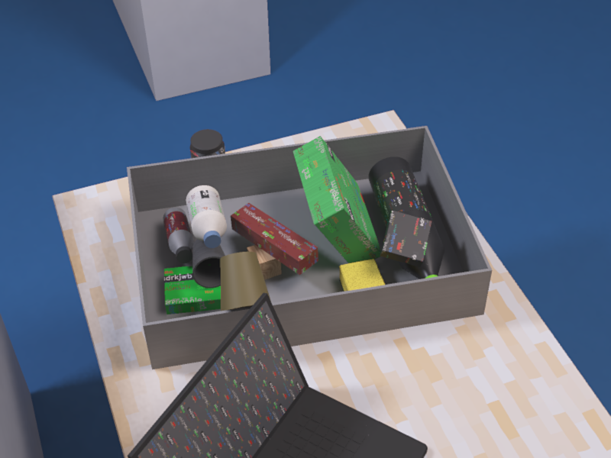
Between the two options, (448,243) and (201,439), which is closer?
(201,439)

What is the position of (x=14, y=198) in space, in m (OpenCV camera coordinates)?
(-0.872, -0.091, 2.882)

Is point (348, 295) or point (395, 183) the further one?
point (395, 183)

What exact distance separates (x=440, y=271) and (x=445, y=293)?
0.141 meters

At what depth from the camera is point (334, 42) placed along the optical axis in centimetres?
343.4

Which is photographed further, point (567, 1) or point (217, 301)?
point (567, 1)

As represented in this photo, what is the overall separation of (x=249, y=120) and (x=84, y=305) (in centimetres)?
146.8

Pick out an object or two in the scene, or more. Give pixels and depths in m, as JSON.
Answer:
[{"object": "bottle", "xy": [206, 215], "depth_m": 1.723}]

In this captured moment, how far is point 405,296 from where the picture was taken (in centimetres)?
165.7

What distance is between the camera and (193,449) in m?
1.404

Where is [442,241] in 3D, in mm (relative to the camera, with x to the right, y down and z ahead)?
(266, 24, 1865)

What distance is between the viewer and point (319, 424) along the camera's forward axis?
1.566 meters

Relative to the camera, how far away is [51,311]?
257.0cm

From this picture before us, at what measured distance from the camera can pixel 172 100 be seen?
3.209 metres

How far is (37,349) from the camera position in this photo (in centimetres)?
248.3

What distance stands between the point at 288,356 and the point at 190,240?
34.7cm

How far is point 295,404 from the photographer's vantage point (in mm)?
1594

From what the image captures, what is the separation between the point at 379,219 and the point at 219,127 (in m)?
1.308
